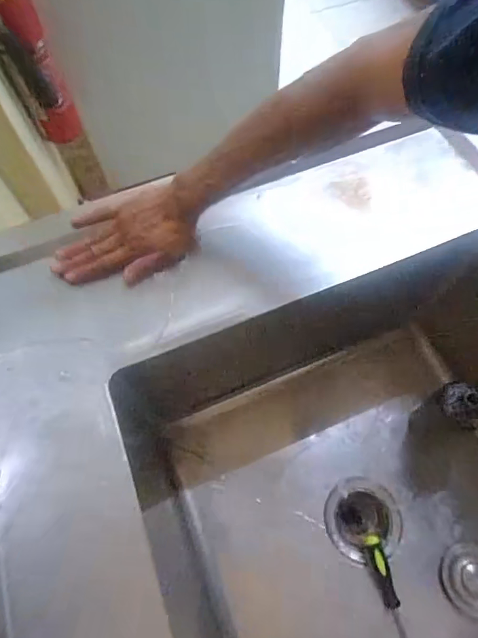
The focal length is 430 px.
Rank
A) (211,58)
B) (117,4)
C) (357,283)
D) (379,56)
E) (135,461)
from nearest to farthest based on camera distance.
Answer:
(379,56), (357,283), (135,461), (117,4), (211,58)

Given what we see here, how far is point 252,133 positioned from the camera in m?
0.433

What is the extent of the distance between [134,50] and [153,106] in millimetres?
217

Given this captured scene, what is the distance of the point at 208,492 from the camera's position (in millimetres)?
690

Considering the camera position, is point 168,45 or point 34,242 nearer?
point 34,242

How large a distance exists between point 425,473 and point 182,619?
41.8cm

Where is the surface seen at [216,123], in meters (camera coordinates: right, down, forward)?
(-0.086, -0.747, 1.571)

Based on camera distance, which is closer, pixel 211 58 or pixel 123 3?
pixel 123 3

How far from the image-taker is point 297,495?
0.707 meters

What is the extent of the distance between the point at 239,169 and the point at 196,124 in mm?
1190

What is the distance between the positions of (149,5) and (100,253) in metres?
0.966

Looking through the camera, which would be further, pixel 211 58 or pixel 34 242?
pixel 211 58

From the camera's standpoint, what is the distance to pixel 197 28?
1220mm

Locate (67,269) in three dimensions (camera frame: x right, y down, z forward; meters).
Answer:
(-0.206, -0.061, 0.511)

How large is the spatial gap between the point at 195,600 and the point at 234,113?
1500 millimetres

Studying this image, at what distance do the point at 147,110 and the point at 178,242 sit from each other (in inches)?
44.06

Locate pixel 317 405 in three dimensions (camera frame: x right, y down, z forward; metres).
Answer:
(0.135, 0.145, 0.752)

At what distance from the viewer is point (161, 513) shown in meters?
0.662

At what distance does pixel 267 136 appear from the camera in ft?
1.428

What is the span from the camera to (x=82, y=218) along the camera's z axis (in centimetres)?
52.2

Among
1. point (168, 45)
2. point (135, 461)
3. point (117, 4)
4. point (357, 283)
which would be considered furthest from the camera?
point (168, 45)

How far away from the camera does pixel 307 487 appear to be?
2.331ft

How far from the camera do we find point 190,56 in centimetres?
131.3
